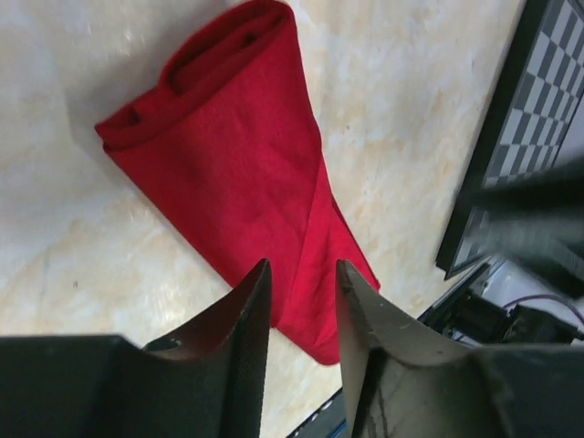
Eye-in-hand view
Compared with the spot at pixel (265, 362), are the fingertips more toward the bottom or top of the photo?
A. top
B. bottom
A
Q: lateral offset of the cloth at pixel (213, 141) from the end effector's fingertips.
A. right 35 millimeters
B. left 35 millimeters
B
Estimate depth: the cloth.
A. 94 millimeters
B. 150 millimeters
B
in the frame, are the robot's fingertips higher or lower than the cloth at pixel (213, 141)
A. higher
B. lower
B
